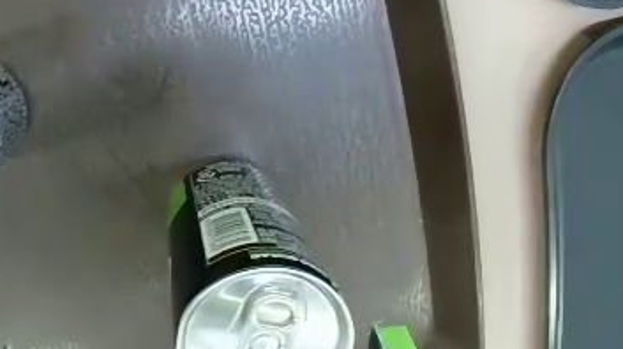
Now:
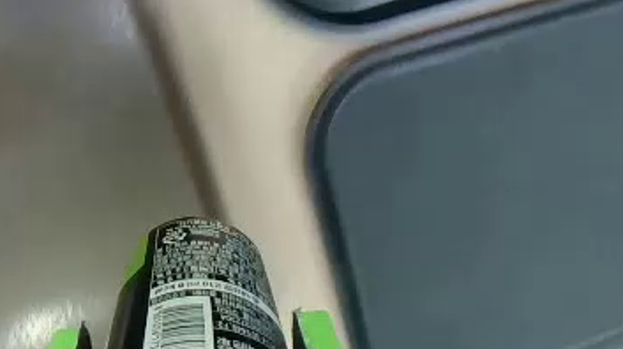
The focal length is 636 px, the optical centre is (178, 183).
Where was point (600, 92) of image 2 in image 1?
out of view
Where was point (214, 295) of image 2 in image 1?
moved
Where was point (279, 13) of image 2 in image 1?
out of view
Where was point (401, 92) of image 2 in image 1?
out of view
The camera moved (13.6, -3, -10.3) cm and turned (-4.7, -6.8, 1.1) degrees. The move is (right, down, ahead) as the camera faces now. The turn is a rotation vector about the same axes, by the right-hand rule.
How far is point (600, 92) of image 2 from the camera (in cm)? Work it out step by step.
In image 1: out of view, so can't triangulate
Estimated depth ≈ 32.7 cm
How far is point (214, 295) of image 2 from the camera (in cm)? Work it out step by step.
In image 1: it moved, so can't triangulate
Estimated depth ≈ 14.0 cm
